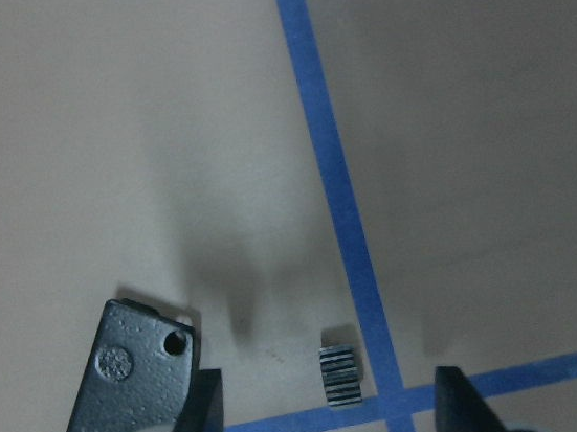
Input: The spot at (290, 332) — depth? Use a full sentence.
Output: The distance from the camera to the spot at (290, 332) is 0.189 m.
Input: Give me the range from the camera to the spot at (313, 295). Use a full sentence.
Output: Measured from the camera, the spot at (313, 295) is 0.187 m away.
Input: i need the depth for the spot at (362, 140)
Use a full sentence.
Output: The distance from the camera to the spot at (362, 140) is 0.179 m.
Input: what depth is the spot at (159, 232) at
Use a full sentence.
Output: The spot at (159, 232) appears at a camera distance of 0.187 m.
Input: For the log: distance between the spot at (26, 304) and the spot at (291, 200)? Use a full sentence.
Output: The distance separating the spot at (26, 304) and the spot at (291, 200) is roughly 0.114 m.
